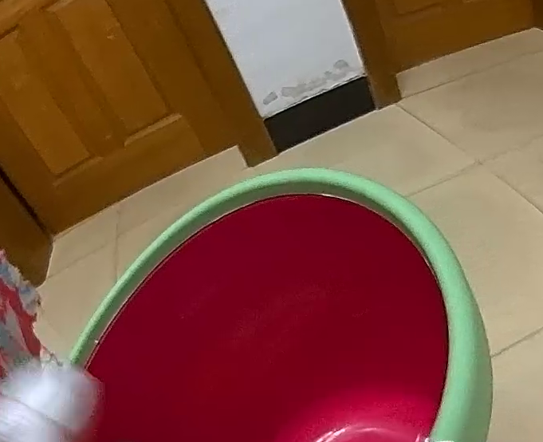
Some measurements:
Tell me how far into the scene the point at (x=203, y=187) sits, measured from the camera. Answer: 156.3 cm
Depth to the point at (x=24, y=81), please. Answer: 146.8 cm
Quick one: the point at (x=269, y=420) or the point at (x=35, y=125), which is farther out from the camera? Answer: the point at (x=35, y=125)
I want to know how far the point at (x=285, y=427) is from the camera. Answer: 40.4 cm
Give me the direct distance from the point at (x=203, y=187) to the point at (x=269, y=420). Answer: 121.9 cm
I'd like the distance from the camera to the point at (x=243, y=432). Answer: 38.5 cm
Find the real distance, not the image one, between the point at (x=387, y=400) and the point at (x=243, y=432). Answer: 12.6 cm
